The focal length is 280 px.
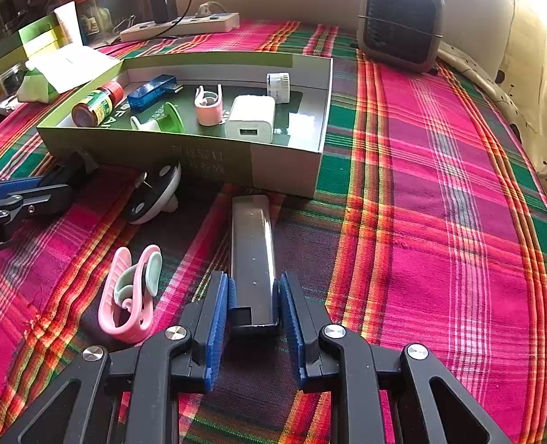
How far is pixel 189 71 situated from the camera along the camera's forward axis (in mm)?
254

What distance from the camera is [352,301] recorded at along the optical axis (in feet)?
0.41

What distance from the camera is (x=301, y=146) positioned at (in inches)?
7.57

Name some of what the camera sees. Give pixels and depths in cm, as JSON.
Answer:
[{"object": "shiny bar", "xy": [253, 251], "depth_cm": 12.8}, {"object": "pink clip", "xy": [130, 295], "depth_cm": 11.3}, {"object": "small heater", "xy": [401, 23], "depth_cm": 26.2}]

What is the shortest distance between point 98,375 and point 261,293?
0.07m

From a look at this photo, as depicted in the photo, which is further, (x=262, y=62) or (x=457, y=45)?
(x=457, y=45)

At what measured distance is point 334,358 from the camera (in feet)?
0.24

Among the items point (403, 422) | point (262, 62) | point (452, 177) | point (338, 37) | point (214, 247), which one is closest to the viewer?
point (403, 422)

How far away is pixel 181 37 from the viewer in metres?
0.40

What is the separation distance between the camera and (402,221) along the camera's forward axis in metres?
0.15

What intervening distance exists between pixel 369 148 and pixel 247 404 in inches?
7.23

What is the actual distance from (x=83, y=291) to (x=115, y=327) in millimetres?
41

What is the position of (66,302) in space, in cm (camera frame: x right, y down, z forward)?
(-11.4, 4.7, 11.8)

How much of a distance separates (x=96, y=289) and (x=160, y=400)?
0.10 metres

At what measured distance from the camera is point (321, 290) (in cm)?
13.0

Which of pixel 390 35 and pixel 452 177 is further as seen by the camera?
pixel 390 35

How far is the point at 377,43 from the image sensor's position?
0.30 meters

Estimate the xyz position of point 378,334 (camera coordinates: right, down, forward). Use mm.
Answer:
(50, 53, 116)
